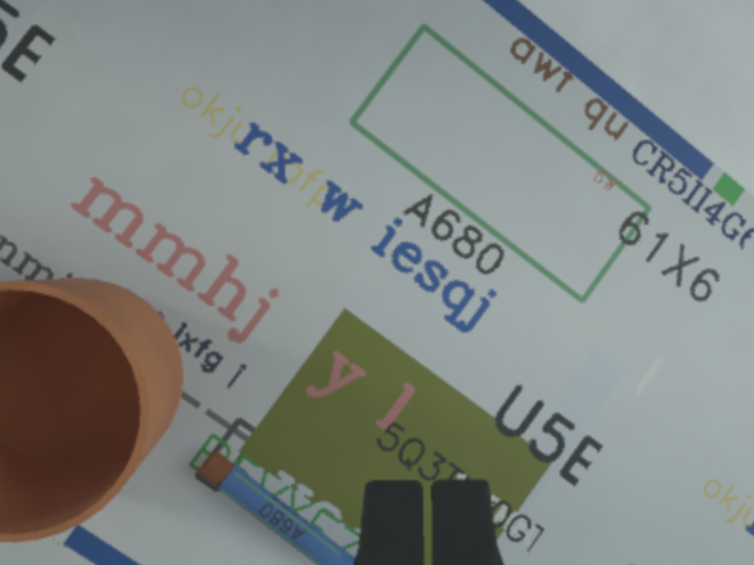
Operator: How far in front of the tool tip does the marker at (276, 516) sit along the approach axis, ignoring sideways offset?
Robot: Roughly 25.9 centimeters.
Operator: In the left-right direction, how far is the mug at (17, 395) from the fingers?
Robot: Something like 18.2 centimeters to the left.
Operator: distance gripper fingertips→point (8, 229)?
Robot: Roughly 35.5 centimeters.
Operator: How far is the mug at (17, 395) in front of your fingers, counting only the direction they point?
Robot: Estimated 27.0 centimeters.
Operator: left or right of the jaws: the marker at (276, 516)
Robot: For the marker at (276, 516), it's left.
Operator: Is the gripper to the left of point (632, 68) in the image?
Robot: Yes
